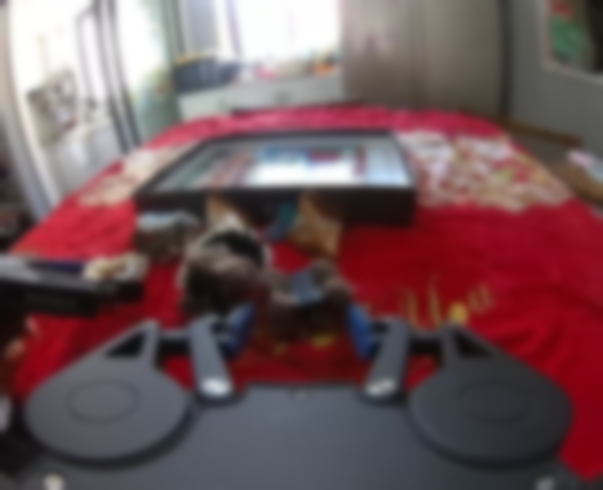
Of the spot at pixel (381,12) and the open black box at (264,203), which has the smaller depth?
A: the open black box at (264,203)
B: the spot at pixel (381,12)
A
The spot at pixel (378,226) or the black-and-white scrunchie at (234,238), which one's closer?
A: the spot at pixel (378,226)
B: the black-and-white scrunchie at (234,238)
B
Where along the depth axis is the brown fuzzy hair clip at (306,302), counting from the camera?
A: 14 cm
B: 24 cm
A
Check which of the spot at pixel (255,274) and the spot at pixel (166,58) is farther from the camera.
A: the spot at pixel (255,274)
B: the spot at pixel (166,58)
B
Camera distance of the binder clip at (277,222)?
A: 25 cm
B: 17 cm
A
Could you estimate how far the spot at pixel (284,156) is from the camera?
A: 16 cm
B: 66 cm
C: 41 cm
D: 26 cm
C
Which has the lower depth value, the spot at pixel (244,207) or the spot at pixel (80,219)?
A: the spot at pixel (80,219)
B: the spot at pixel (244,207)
B
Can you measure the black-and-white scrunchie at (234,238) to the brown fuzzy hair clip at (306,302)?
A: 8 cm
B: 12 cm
A
